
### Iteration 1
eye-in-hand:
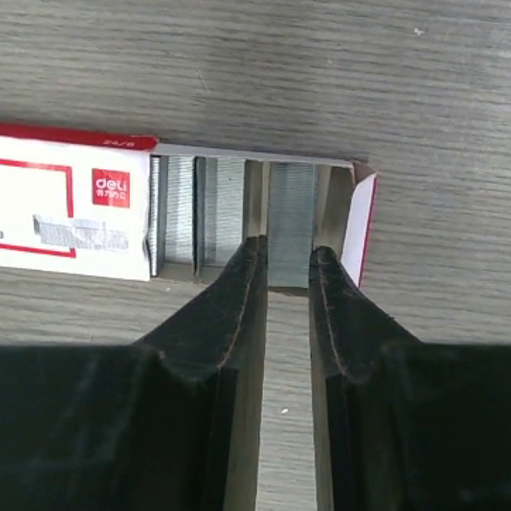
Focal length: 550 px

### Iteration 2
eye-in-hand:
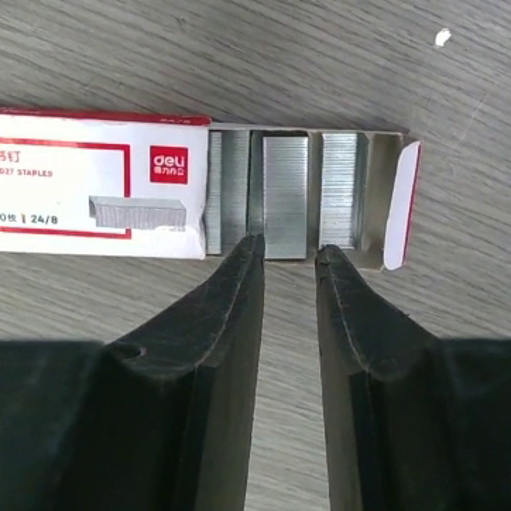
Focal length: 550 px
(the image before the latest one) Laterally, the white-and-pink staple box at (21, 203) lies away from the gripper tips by 0.07 meters left.
